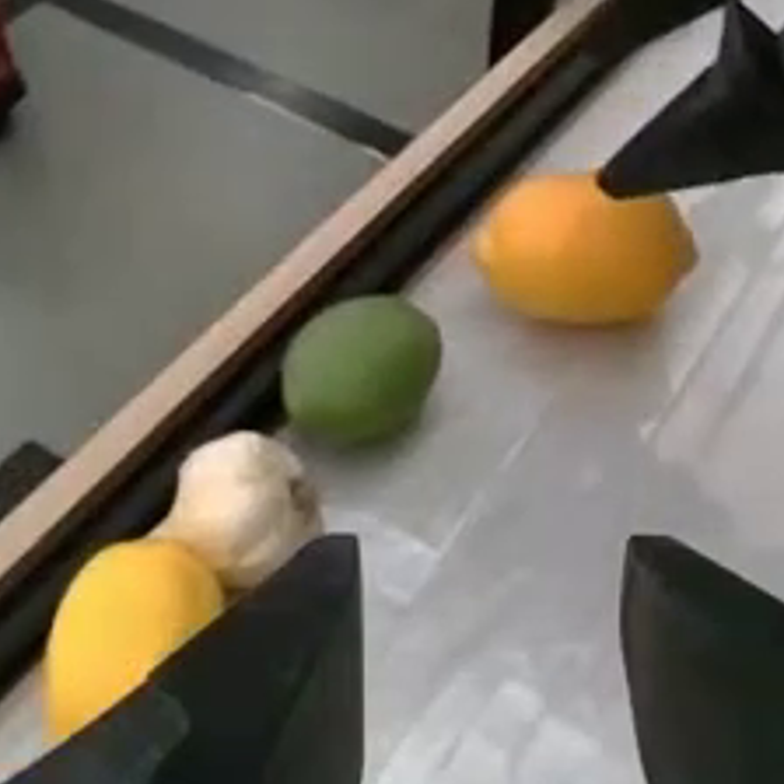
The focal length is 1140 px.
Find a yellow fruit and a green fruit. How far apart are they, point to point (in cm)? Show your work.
Yellow fruit: pixel (582, 257), depth ≈ 39.4 cm
Green fruit: pixel (365, 348), depth ≈ 36.6 cm
Gap across the image ≈ 8.2 cm
Depth gap = 39.4 − 36.6 = 2.8 cm
Distance = √(gap across the image² + depth gap²) = √(8.2² + 2.8²) = 8.7 cm
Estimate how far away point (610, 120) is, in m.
0.500
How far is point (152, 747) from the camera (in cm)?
6.6
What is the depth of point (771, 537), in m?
0.371
